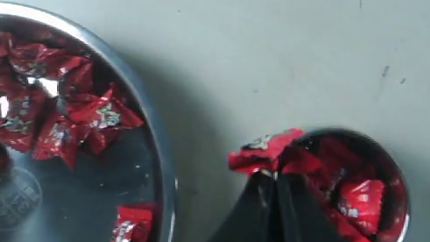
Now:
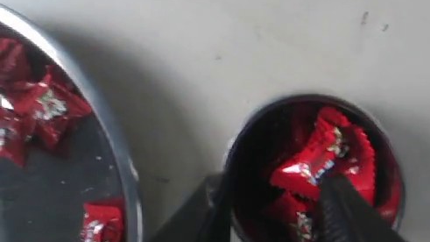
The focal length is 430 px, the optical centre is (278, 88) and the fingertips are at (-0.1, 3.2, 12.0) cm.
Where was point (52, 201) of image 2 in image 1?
[89, 200]
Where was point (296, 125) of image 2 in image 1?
[321, 153]
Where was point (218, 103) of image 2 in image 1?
[250, 128]
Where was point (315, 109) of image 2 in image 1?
[339, 141]
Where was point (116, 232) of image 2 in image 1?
[144, 233]
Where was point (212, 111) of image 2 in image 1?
[243, 135]
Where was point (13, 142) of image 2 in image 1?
[68, 145]
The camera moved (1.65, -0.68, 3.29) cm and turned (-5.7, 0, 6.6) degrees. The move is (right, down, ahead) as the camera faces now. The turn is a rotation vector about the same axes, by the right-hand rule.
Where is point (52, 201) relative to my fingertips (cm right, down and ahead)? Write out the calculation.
In image 1: (89, 200)
Lens distortion: small
Corrected for the turn = (89, 200) rotated by (5.7, 0, -6.6) degrees = (105, 176)
Disparity in x = 105 - 52 = 53 px
Pixels from centre = 105 - 278 = -173 px
Depth = (focal length * move right - pixels from centre * move ahead) / disparity = (430 * 1.65 - (-173) * 3.29) / 53 = (709.5 - (-569.17)) / 53 = 1278.67 / 53 = 24.1 cm
Right of the camera: about -12.4 cm
Down from the camera: about 6.2 cm
From the fingertips = (right, down, depth) - fingertips = (-12.4, 6.2, 24.1) - (-0.1, 3.2, 12.0) = (-12.3, 3.0, 12.1) cm
Is that point where the fingertips would close? no
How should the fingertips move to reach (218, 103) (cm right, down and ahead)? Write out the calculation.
In image 1: (250, 128)
Lens distortion: small
Corrected for the turn = (250, 128) rotated by (5.7, 0, -6.6) degrees = (252, 88)
Disparity in x = 252 - 218 = 34 px
Pixels from centre = 252 - 278 = -26 px
Depth = (focal length * move right - pixels from centre * move ahead) / disparity = (430 * 1.65 - (-26) * 3.29) / 34 = (709.5 - (-85.54)) / 34 = 795.04 / 34 = 23.4 cm
Right of the camera = (x - centre x) * depth / focal length = (218 - 278) * 23.4 / 430 = -3.3 cm
Down from the camera = (y - centre y) * depth / focal length = (103 - 88) * 23.4 / 430 = 0.8 cm
From the fingertips = (right, down, depth) - fingertips = (-3.3, 0.8, 23.4) - (-0.1, 3.2, 12.0) = (-3.2, -2.4, 11.4) cm
Is that point where the fingertips would close? no
